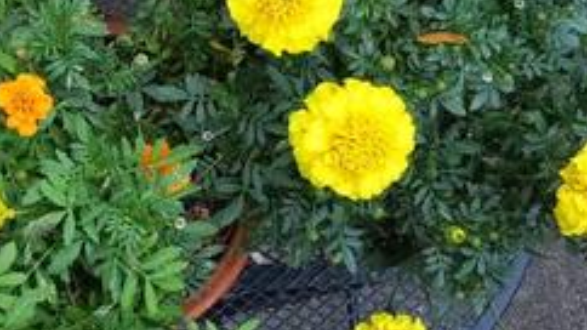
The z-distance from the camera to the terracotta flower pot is 5 ft.
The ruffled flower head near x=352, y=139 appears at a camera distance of 4 ft.
